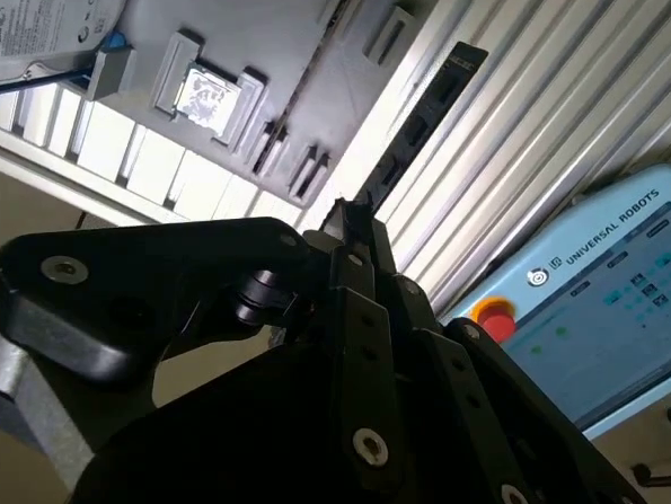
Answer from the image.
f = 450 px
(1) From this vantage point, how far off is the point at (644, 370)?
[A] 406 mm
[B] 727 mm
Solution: [A] 406 mm
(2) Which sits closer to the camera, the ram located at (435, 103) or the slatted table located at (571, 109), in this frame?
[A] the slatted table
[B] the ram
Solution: [B] the ram
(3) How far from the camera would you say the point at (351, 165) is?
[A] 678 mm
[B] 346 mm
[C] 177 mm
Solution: [B] 346 mm
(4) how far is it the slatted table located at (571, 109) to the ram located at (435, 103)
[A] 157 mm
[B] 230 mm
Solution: [B] 230 mm
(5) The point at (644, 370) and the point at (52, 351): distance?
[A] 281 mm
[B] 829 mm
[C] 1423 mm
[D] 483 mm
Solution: [D] 483 mm
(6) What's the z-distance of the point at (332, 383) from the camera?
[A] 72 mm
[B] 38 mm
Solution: [A] 72 mm
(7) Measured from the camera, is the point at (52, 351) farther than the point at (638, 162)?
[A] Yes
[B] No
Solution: [B] No
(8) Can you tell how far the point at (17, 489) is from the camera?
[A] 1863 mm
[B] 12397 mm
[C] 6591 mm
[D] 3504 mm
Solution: [A] 1863 mm
